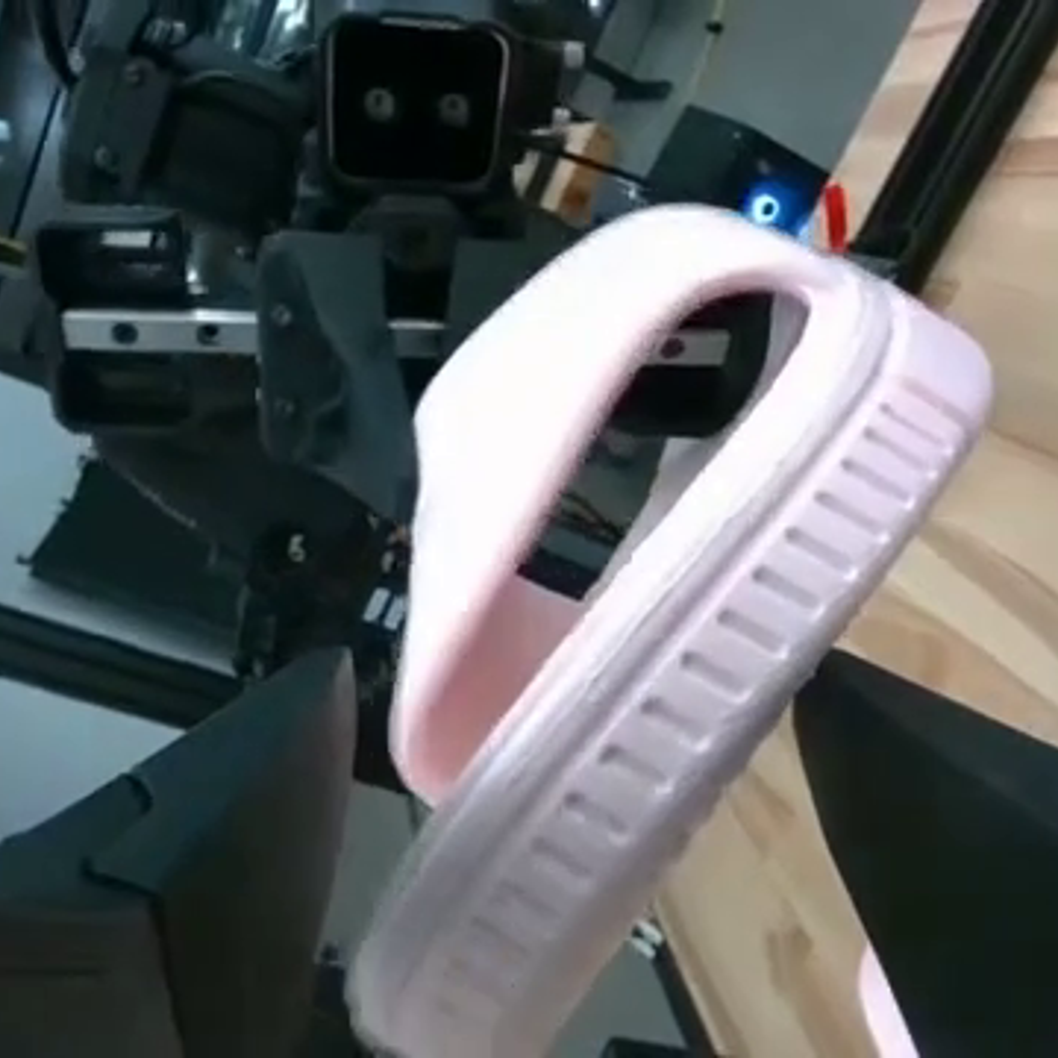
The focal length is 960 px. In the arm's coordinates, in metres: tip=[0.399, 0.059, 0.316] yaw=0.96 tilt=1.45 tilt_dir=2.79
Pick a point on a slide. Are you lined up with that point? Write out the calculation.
Slide: at (662, 592)
Spot straight below the gripper: right of the picture
Error right in the picture: about 0.018 m, after correcting for the viewing angle (in raw pixels, the point is left of the landing spot)
Error up in the picture: about -0.005 m
Picture right, in the arm's axes = (cos(yaw), sin(yaw)) = (cos(0.96), sin(0.96)) = (0.574, 0.819)
Picture up, in the arm's axes = (-sin(yaw), cos(yaw)) = (-0.819, 0.574)
Move = error right * picture right + error up * picture up = 0.018 * (0.574, 0.819) + (-0.005) * (-0.819, 0.574) = (0.014, 0.012) m
New position = tip + move = (0.399, 0.059) + (0.014, 0.012) = (0.413, 0.071) m
Length of the move = sqrt(0.014^2 + 0.012^2) = 0.018 m
Lined up (within 0.02 m)? 0.018 < 0.02, so yes
